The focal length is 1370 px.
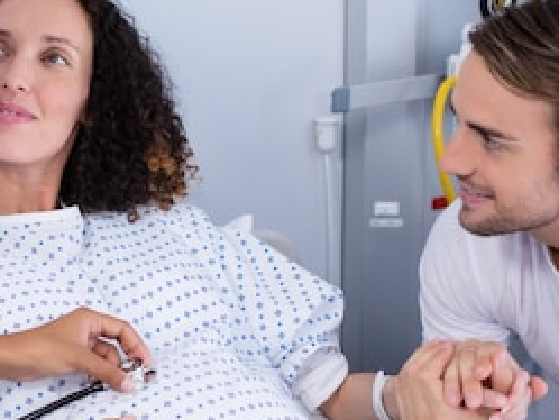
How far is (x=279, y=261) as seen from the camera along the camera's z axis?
75.8 inches

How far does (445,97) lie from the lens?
7.67ft

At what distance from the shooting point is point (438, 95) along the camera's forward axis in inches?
90.8

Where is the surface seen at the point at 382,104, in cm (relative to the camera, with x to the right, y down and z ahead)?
(17, -18, 236)

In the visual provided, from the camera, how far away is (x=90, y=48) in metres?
1.91

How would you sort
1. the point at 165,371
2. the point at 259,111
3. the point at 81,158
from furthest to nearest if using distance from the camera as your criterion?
the point at 259,111 > the point at 81,158 > the point at 165,371

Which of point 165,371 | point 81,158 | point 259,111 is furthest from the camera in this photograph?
point 259,111

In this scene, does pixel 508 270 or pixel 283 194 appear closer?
pixel 508 270

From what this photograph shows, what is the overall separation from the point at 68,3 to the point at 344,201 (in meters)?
0.75

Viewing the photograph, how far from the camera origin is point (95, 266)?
175cm

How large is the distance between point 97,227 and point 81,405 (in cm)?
35

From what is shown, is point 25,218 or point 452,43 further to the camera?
point 452,43

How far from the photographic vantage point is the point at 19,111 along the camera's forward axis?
1778mm

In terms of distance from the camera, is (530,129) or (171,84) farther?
(171,84)

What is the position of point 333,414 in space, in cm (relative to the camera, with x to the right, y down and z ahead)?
(7, 27, 187)

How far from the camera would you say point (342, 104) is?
229 centimetres

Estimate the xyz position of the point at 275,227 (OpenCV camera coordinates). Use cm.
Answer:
(-1, 3, 241)

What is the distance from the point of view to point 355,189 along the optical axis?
2.44 m

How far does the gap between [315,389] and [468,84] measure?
17.9 inches

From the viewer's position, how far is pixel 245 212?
2.37m

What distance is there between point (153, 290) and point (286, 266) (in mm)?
258

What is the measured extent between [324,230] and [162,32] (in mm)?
490

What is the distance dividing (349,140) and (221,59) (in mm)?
291
